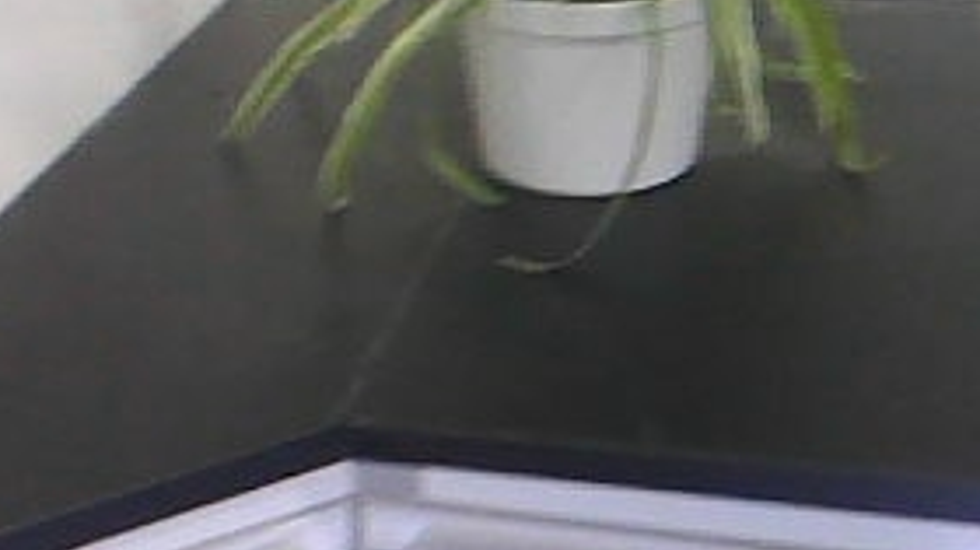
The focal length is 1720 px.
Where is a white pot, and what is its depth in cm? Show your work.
Position in the image: (589, 92)
Opposite edges: (475, 97), (706, 93)
Span in the image = √((706 - 475)² + (97 - 93)²) = 231 px
Real span ≈ 14.2 cm
Depth = focal length · real span / span in the image = 1720 · 14.2 / 231 = 105.7 cm
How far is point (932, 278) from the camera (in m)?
0.960
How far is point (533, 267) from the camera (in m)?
0.999
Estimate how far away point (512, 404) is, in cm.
86.5
